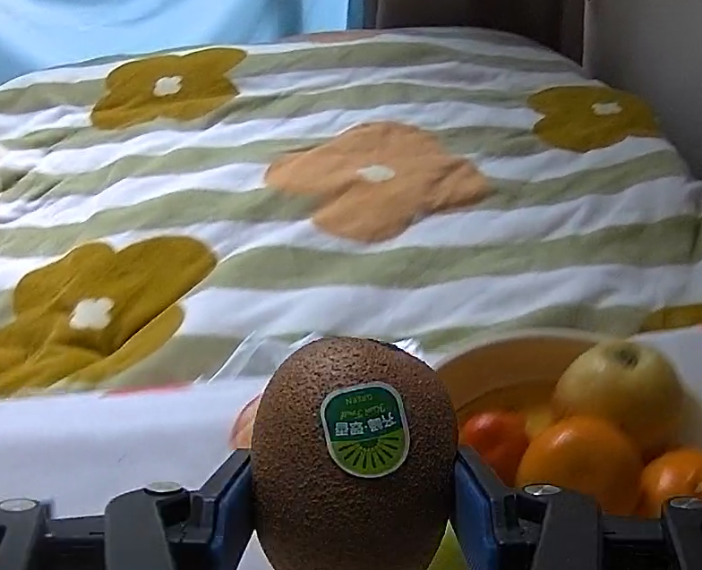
Quick sanity check: pixel (508, 39) more than 20 inches out from the camera?
A. Yes
B. No
A. Yes
Less than 3 inches between the lens and pixel (522, 507)?
A. No
B. Yes
A. No
Please report the distance between the lens and pixel (471, 368).
A. 10.0 inches
B. 4.7 inches
C. 6.9 inches
D. 14.6 inches
D. 14.6 inches
which is nearer, pixel (29, 85) or pixel (571, 455)
A. pixel (29, 85)
B. pixel (571, 455)
B. pixel (571, 455)
What distance separates pixel (631, 374) from the camera?
A. 7.5 inches
B. 12.3 inches
C. 2.8 inches
D. 4.6 inches
B. 12.3 inches
Depth to pixel (368, 296), please.
A. 28.7 inches
B. 42.8 inches
A. 28.7 inches
